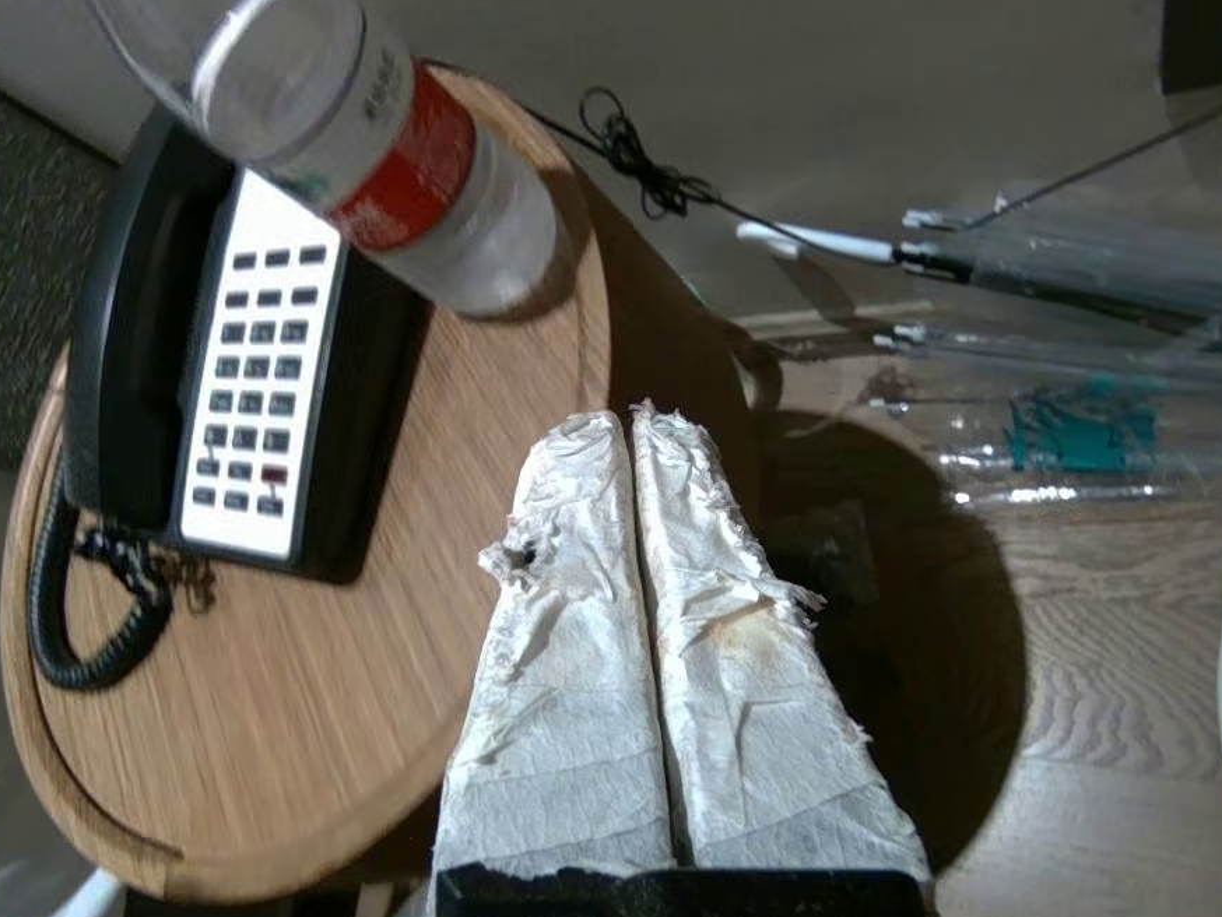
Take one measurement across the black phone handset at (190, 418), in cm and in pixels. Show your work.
True size ~ 14.7 cm
Edge pixels: (66, 387), (386, 467)
Size in pixels = sqrt((386 - 66)**2 + (467 - 387)**2) = 330 px
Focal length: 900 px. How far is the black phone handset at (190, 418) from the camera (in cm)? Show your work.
Depth = focal length * true size / size in pixels = 900 * 14.7 / 330 = 40.1 cm
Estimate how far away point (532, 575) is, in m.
0.09
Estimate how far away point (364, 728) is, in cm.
35.2
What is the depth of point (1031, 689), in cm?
74.6
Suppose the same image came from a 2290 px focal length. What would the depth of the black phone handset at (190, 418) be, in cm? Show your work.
Depth = focal length * true size / size in pixels = 2290 * 14.7 / 330 = 102.0 cm
